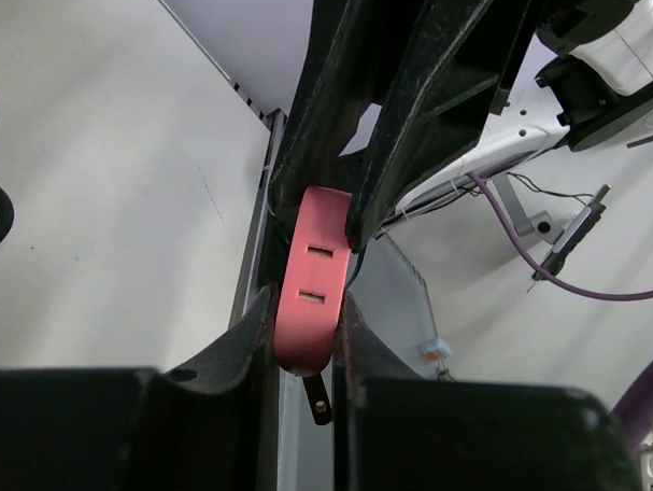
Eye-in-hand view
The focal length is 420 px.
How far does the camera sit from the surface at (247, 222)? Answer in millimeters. 482 mm
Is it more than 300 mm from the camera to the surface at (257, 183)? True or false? true
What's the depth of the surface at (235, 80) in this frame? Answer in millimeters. 678 mm
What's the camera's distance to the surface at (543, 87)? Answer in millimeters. 431 mm
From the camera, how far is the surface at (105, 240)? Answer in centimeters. 30.5 cm
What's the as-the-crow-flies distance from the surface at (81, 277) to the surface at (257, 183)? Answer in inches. 11.6 in
